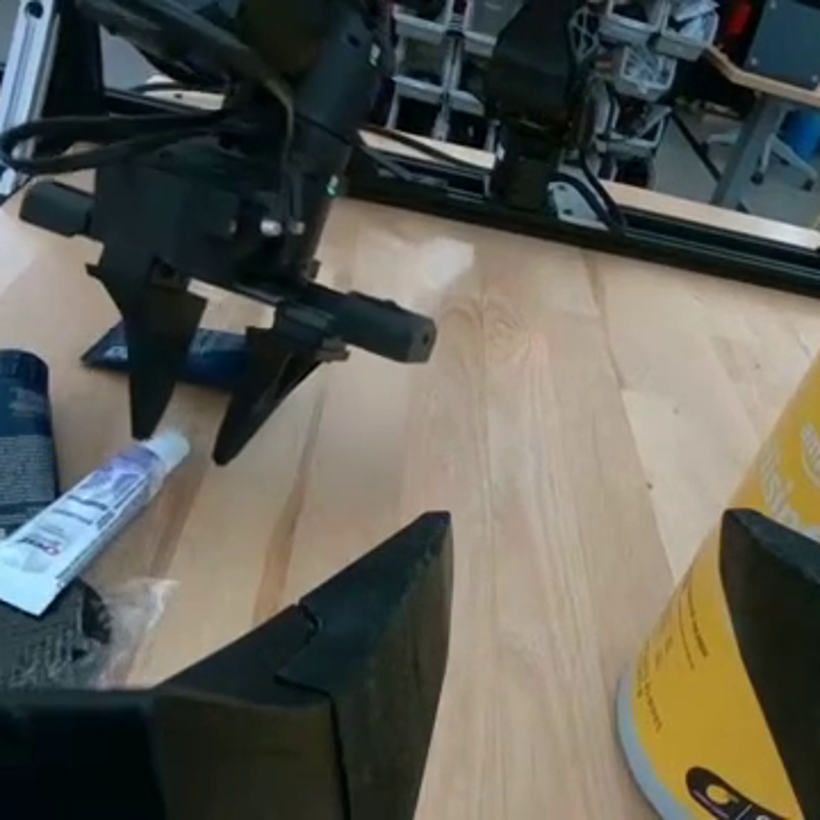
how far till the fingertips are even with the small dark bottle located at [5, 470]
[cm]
18.0cm
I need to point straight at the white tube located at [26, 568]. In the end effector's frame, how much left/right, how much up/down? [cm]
left 19.5cm, down 9.6cm
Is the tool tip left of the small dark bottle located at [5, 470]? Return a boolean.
false
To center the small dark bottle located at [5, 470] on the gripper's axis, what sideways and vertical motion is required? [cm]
left 22.3cm, down 7.4cm
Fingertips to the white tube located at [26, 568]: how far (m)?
0.260m
